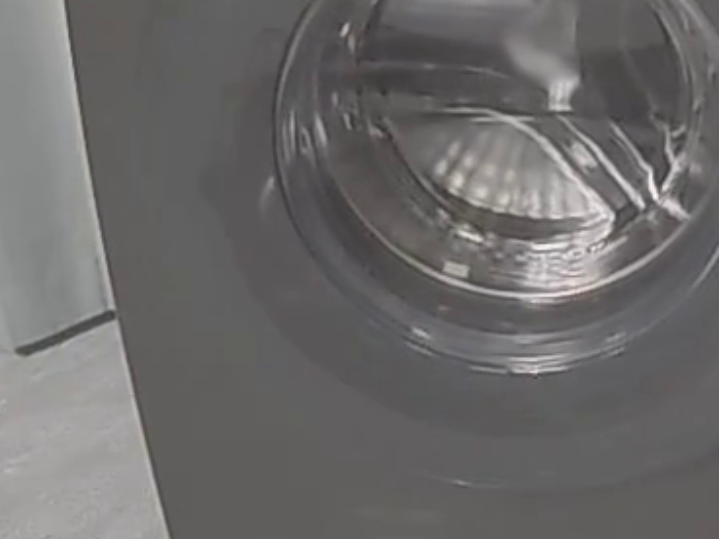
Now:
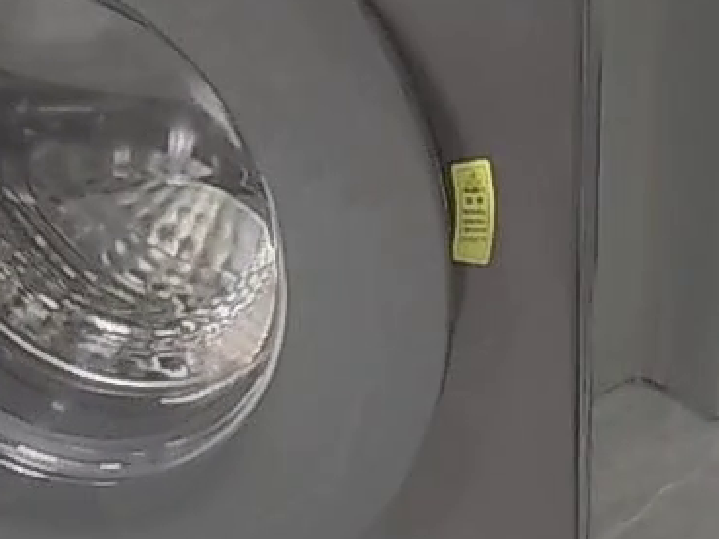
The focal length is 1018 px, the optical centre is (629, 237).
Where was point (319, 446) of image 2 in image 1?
out of view
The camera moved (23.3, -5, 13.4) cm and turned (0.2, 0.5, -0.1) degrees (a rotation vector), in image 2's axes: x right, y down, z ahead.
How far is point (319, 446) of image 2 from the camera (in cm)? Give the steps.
Same point in image 1: out of view, so can't triangulate
Estimated depth ≈ 50.7 cm
